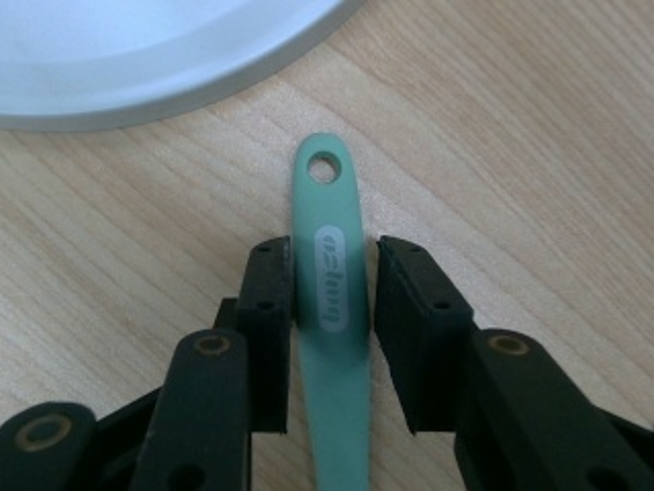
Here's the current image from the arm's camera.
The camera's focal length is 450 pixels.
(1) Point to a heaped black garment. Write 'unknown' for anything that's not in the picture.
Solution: unknown
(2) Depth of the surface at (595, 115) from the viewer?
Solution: 11.9 centimetres.
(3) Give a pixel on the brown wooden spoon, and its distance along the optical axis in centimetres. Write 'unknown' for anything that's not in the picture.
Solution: unknown
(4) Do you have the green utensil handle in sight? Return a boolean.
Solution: True
